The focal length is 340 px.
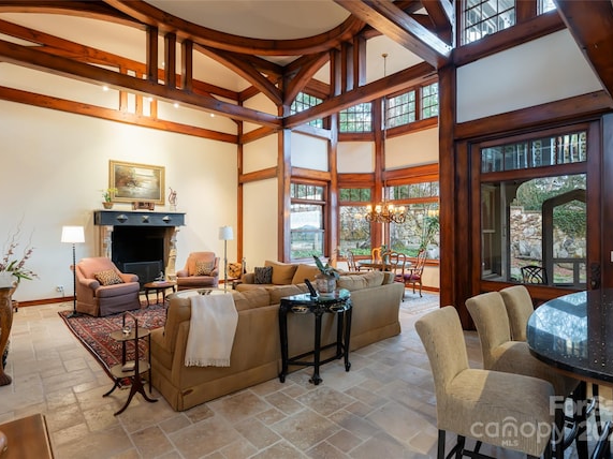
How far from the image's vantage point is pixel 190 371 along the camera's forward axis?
8.95ft

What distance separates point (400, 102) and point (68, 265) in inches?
328

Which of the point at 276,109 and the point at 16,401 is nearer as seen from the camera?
the point at 16,401

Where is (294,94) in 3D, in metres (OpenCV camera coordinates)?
(-0.26, -3.02, 7.57)

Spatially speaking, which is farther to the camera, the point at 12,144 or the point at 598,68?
the point at 12,144

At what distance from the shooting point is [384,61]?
7.64 metres

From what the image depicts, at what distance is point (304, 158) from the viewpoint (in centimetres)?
828

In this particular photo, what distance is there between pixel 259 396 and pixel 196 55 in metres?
7.20

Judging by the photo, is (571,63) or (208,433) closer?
(208,433)

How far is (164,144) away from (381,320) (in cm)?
647

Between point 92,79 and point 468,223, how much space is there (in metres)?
6.00

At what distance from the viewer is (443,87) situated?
4.66m

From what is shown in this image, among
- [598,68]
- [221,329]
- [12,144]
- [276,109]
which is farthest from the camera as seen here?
[276,109]

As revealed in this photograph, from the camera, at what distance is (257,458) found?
211 cm

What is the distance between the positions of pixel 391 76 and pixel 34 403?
5923mm

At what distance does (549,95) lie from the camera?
12.3ft

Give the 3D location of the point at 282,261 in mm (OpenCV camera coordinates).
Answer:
(-535, 729, 7758)

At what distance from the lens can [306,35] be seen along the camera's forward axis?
6.39 m

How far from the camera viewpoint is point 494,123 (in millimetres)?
4183

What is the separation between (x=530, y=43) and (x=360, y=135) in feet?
17.3

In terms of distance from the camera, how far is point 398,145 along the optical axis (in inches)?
333

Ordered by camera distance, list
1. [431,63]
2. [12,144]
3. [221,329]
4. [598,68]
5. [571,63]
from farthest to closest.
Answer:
[12,144] → [431,63] → [571,63] → [221,329] → [598,68]

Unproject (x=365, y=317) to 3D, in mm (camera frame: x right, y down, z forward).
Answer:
(730, 1092, 4135)
